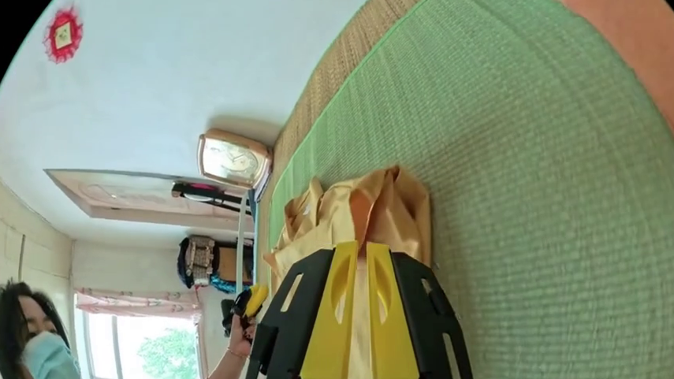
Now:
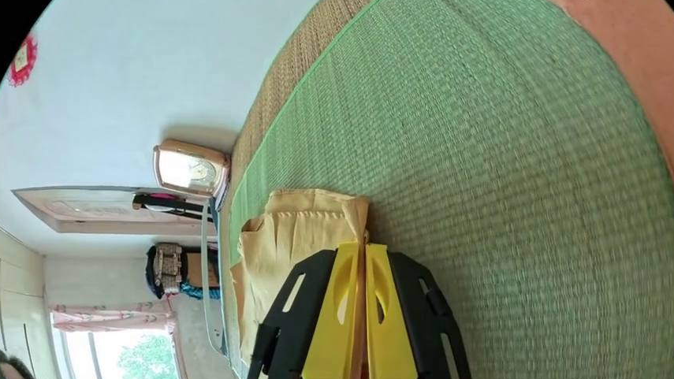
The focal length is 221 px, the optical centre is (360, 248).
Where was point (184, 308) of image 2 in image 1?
[212, 300]
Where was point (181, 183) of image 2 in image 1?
[222, 173]
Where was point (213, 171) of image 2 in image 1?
[255, 162]
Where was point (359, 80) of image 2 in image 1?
[413, 67]
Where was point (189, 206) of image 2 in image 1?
[228, 197]
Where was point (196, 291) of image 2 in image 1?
[226, 284]
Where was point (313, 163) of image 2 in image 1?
[369, 138]
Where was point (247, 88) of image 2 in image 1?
[294, 84]
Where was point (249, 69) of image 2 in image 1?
[297, 66]
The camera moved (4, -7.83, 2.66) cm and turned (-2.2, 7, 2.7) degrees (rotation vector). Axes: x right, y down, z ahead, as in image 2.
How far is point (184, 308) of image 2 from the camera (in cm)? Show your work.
Same point in image 1: (212, 300)
Lens distortion: too large to triangulate
Depth ≈ 263.2 cm
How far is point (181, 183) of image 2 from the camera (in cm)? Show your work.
Same point in image 1: (222, 173)
Lens distortion: too large to triangulate
Depth ≈ 101.9 cm
